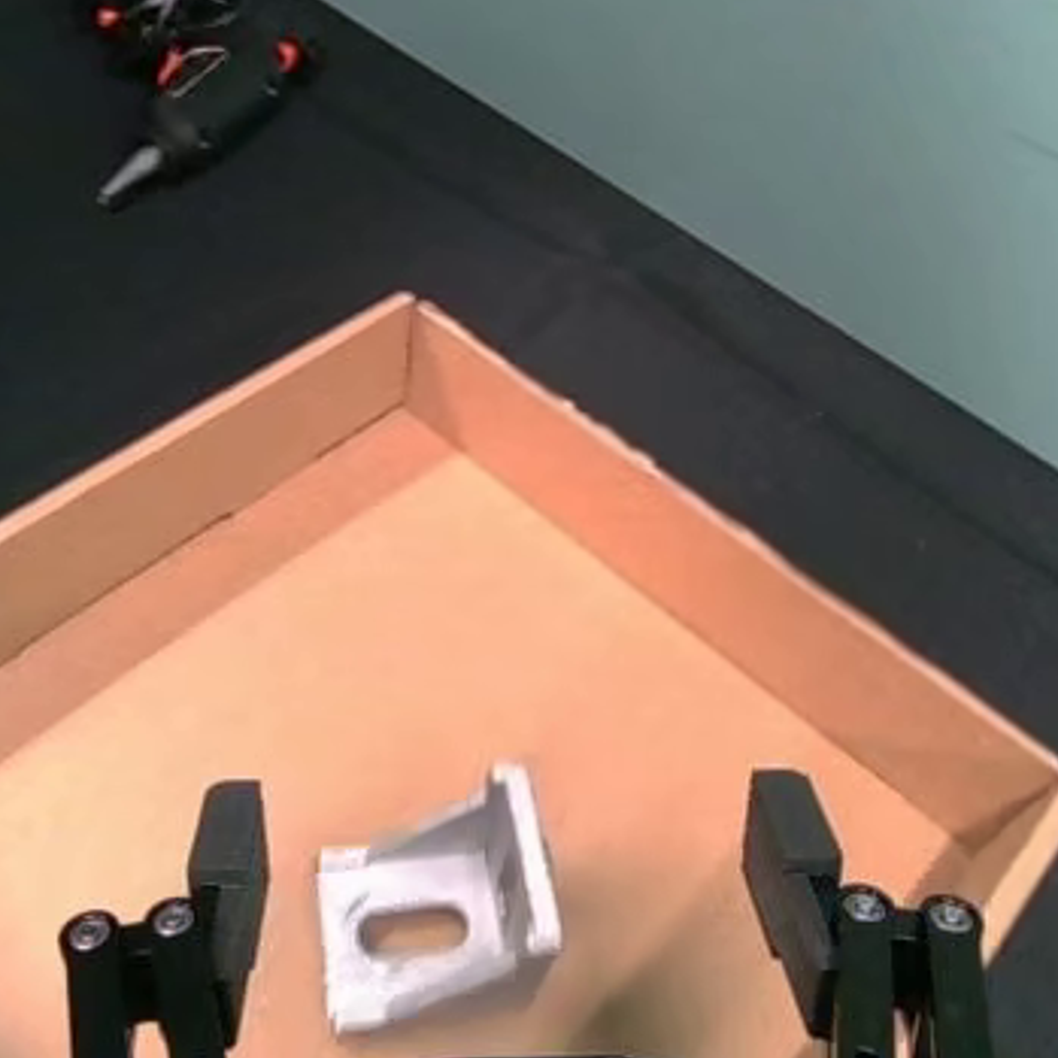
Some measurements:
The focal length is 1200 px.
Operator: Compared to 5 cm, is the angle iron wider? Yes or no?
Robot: no
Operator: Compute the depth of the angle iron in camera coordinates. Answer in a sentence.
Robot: The estimated depth of the angle iron from the camera is 24.4 cm.
